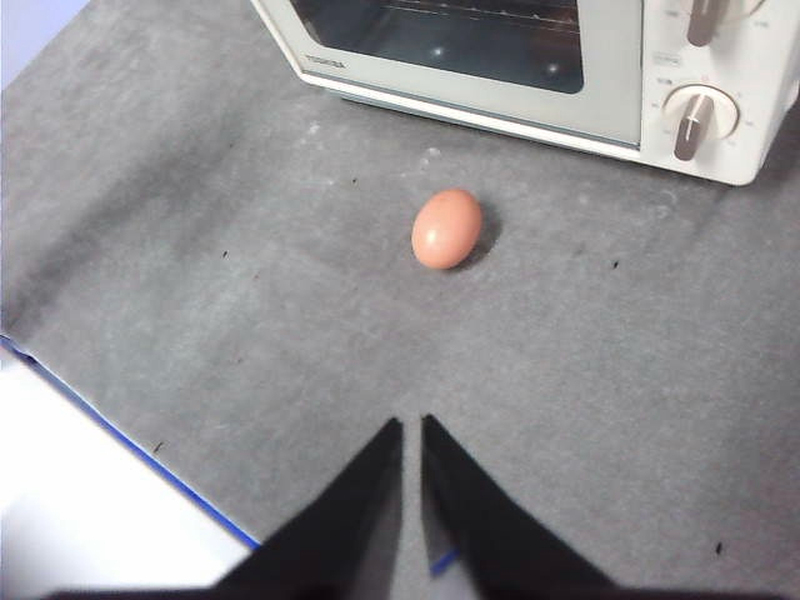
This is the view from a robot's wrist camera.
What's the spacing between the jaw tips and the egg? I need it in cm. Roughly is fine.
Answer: 25 centimeters.
